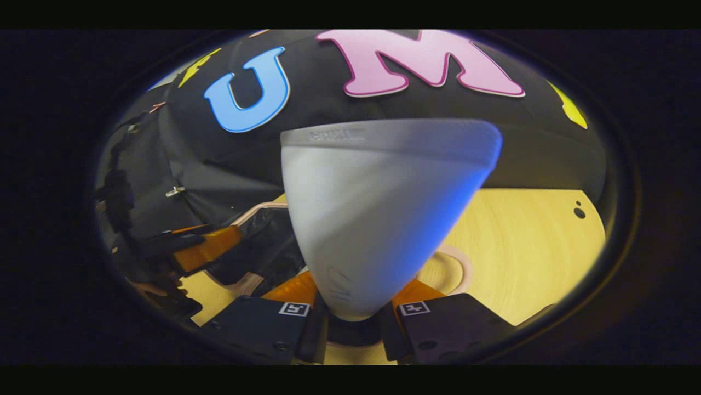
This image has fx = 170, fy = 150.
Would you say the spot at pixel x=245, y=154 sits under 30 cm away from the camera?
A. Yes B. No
B. No
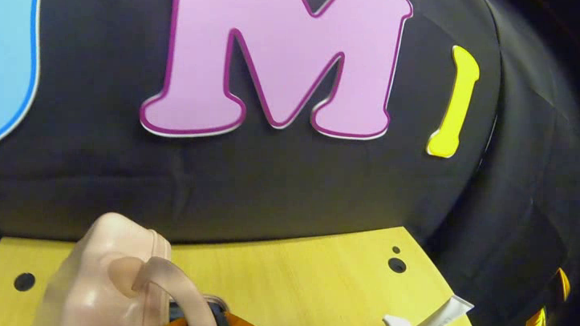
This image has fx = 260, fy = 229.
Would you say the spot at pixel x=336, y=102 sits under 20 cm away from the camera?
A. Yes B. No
B. No
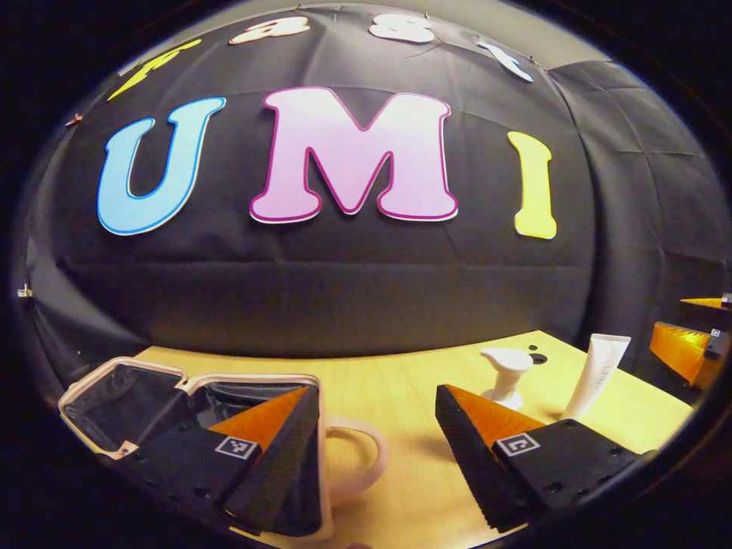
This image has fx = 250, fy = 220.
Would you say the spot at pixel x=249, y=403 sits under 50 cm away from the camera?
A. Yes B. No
A. Yes
